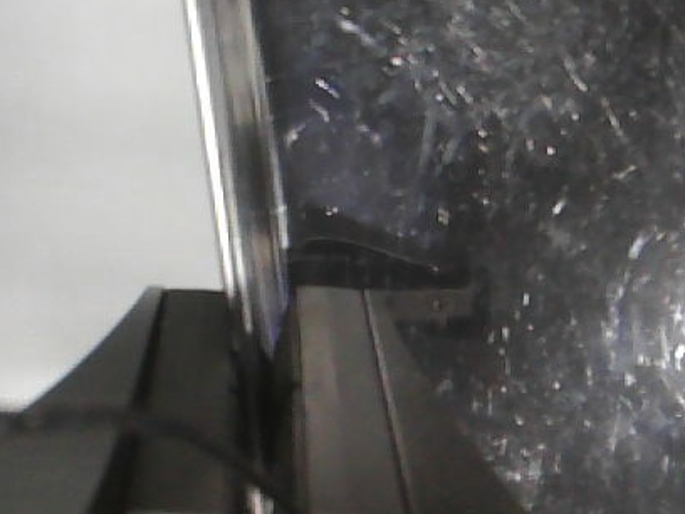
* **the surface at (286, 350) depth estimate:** 0.11 m
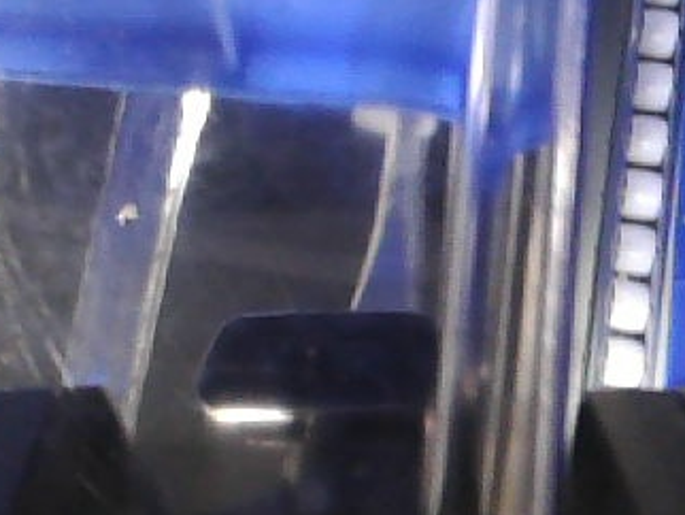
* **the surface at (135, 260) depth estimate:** 0.25 m
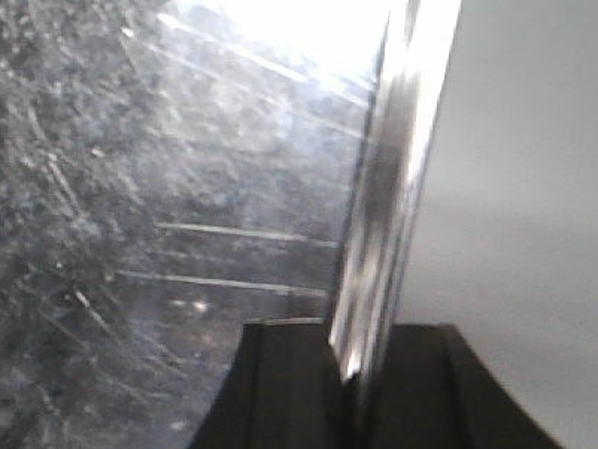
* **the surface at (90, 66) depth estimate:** 0.19 m
